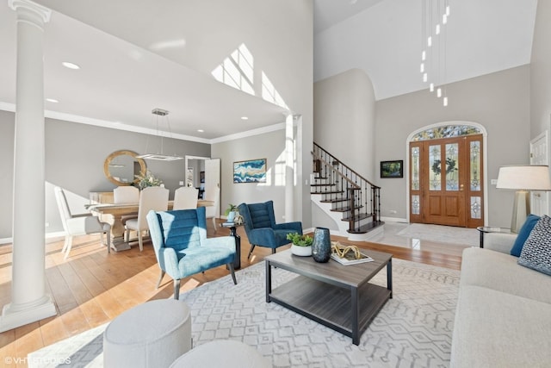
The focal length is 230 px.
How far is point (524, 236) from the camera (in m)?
2.148
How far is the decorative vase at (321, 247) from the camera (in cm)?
209.0
